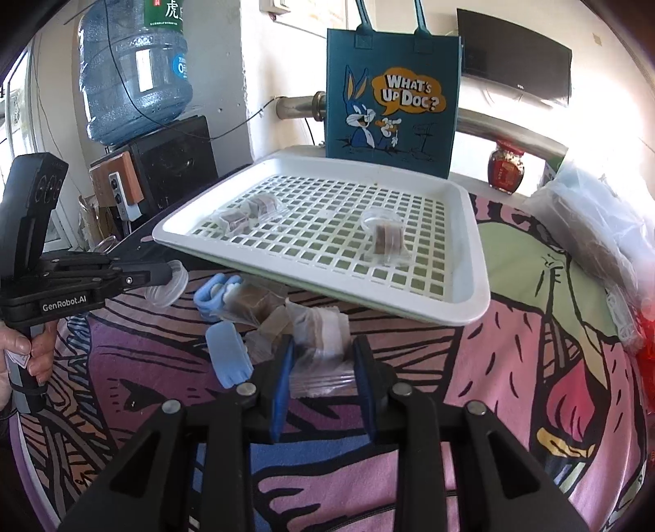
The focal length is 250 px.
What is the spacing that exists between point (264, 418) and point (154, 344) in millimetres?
147

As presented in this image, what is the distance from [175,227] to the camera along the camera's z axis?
0.802 ft

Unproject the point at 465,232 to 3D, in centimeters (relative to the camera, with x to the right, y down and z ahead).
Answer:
(13.2, -4.2, 20.8)

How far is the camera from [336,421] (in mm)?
124

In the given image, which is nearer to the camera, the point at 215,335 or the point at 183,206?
the point at 215,335

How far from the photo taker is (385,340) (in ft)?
0.54

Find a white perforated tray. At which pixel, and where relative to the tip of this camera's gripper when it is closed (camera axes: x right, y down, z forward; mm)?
(463, 303), offset (85, -20, 10)

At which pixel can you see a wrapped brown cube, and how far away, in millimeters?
[321,348], 114 millimeters

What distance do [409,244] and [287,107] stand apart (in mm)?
522

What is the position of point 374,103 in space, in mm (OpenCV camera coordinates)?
(95, -331, 391)

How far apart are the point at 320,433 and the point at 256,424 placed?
69 millimetres

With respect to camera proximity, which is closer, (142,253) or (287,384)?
(287,384)

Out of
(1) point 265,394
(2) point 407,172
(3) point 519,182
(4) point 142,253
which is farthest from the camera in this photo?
(3) point 519,182

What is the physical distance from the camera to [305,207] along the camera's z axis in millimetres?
289

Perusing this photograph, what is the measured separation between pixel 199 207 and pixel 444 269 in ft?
0.91

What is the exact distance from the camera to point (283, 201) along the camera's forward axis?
30.7cm

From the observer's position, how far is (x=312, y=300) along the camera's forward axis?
195mm

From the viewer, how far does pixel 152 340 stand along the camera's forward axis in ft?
0.53

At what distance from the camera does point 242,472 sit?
45 millimetres
